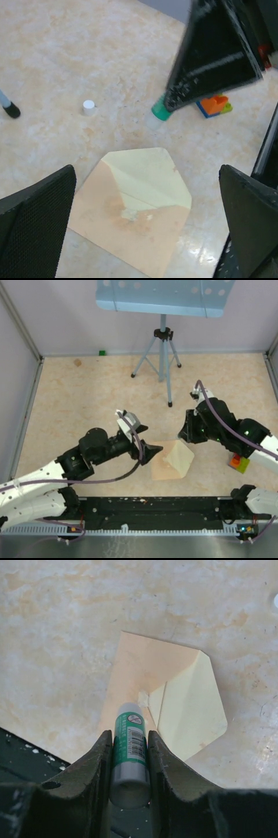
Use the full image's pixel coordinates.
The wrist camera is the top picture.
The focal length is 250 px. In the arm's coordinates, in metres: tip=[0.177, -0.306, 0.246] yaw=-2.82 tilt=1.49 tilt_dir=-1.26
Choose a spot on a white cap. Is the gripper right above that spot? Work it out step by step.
White cap: at (88, 106)
Spot straight below the gripper: (126, 253)
Gap right in the picture ≈ -0.079 m
Gap up in the picture ≈ 0.227 m
Picture right, in the arm's axes = (cos(yaw), sin(yaw)) = (cos(-2.82), sin(-2.82)) = (-0.949, -0.316)
Picture up, in the arm's axes = (-sin(yaw), cos(yaw)) = (0.316, -0.949)
Move = gap right × picture right + gap up × picture up = -0.079 × (-0.949, -0.316) + 0.227 × (0.316, -0.949) = (0.147, -0.190) m
New position = tip + move = (0.177, -0.306) + (0.147, -0.190) = (0.324, -0.496) m
Distance to move = √(0.147² + (-0.190)²) = 0.240 m
Lined up (within 0.02 m)? 0.240 ≥ 0.02, so no
